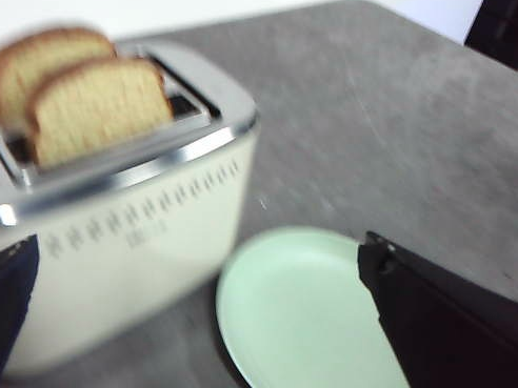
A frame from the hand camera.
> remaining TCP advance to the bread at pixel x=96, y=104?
Counting only the direction the gripper points, the bread at pixel x=96, y=104 is ahead of the jaw tips by 0.198 m.
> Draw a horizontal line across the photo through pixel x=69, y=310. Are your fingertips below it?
No.
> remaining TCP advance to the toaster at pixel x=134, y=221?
Counting only the direction the gripper points, the toaster at pixel x=134, y=221 is ahead of the jaw tips by 0.178 m.
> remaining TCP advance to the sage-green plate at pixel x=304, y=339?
Counting only the direction the gripper points, the sage-green plate at pixel x=304, y=339 is ahead of the jaw tips by 0.231 m.
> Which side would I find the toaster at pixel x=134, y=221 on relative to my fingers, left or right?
In the photo, the toaster at pixel x=134, y=221 is found to the left of the gripper.
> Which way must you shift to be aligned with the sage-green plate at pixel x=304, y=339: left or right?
Relative to my fingers, the sage-green plate at pixel x=304, y=339 is on my right.
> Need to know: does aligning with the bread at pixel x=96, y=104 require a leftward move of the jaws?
yes
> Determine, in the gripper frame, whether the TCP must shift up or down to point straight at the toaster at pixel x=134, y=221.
For pointing at the toaster at pixel x=134, y=221, the required vertical shift in gripper coordinates is down.
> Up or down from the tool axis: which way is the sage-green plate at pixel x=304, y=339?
To aim directly at the sage-green plate at pixel x=304, y=339, the end effector must shift, in its own frame, down.
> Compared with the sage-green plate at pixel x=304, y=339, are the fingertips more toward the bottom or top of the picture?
The fingertips are nearer the top of the picture than the sage-green plate at pixel x=304, y=339.
